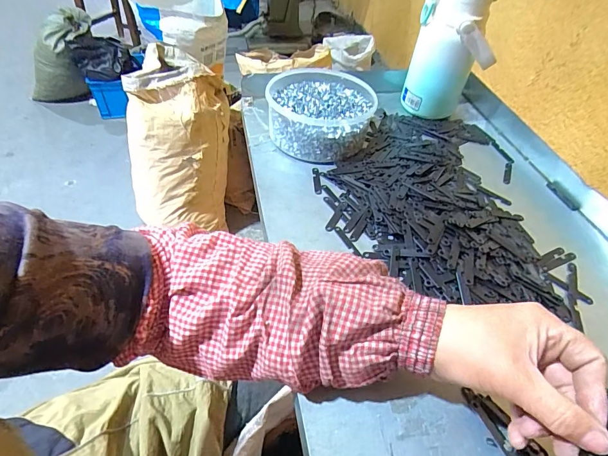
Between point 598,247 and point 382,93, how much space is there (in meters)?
0.400

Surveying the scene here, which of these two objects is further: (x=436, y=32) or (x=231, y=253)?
(x=436, y=32)

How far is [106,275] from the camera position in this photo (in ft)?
0.810

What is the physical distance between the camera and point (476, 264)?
14.84 inches

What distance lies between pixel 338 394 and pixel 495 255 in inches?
8.72

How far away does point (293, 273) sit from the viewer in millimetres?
277

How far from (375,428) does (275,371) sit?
0.091m

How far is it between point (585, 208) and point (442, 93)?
26.3 centimetres

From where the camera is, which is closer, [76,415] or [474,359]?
[474,359]

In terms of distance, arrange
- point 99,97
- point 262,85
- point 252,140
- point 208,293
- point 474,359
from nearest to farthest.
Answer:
1. point 474,359
2. point 208,293
3. point 252,140
4. point 262,85
5. point 99,97

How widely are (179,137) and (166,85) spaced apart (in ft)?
0.495

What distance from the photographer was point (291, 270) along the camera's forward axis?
0.278m

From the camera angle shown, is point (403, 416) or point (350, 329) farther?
point (403, 416)

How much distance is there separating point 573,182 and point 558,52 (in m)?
1.180

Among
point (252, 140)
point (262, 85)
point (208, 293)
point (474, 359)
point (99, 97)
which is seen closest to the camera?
point (474, 359)

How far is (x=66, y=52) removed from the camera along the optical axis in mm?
1778

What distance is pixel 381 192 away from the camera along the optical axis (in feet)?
1.481

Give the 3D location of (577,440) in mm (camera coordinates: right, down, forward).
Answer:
(156, 122, 213)

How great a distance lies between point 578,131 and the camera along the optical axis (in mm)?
1267

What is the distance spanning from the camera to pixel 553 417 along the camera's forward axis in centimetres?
21.5

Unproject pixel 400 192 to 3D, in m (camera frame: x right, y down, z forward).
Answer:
(0.116, -0.042, 0.448)

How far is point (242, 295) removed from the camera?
273mm

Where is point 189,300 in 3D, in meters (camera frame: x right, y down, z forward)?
(-0.087, 0.055, 0.283)
